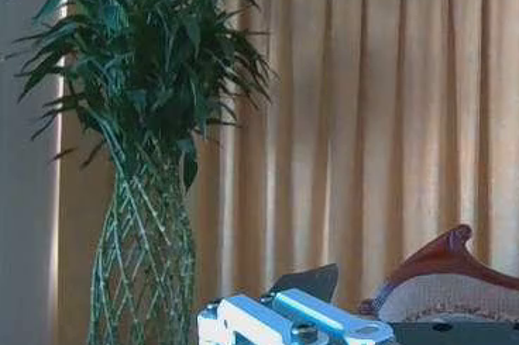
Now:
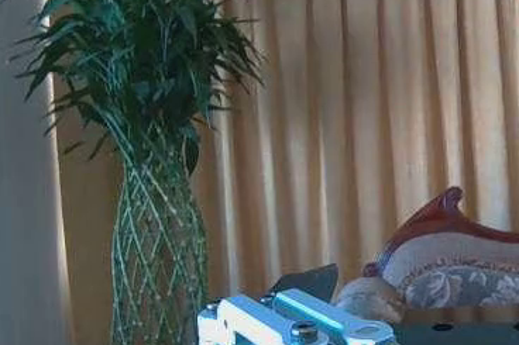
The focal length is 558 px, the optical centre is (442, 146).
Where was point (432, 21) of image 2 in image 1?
[454, 46]
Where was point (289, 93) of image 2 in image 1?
[301, 111]
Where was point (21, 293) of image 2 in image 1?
[6, 299]
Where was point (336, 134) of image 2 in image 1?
[345, 157]
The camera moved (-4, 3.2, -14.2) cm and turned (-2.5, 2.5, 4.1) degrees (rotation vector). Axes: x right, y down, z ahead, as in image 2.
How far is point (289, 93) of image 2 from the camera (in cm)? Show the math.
Match in image 1: (301, 111)
Lens distortion: small
Without the rotation = (301, 111) rotated by (2.5, -2.5, -4.1) degrees = (271, 97)
Shift in x = 271 - 289 = -18 px
Pixels from centre = 271 - 442 = -171 px
Depth = (focal length * move right - pixels from centre * move ahead) / shift = (558 * (-4) - (-171) * (-14.2)) / (-18) = (-2232 - 2428.2) / (-18) = -4660.2 / (-18) = 258.9 cm
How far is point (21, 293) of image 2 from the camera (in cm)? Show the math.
Match in image 1: (6, 299)
Lens distortion: small
Without the rotation = (6, 299) rotated by (2.5, -2.5, -4.1) degrees = (-17, 310)
Shift in x = -17 - 21 = -38 px
Pixels from centre = -17 - 442 = -459 px
Depth = (focal length * move right - pixels from centre * move ahead) / shift = (558 * (-4) - (-459) * (-14.2)) / (-38) = (-2232 - 6517.8) / (-38) = -8749.8 / (-38) = 230.3 cm
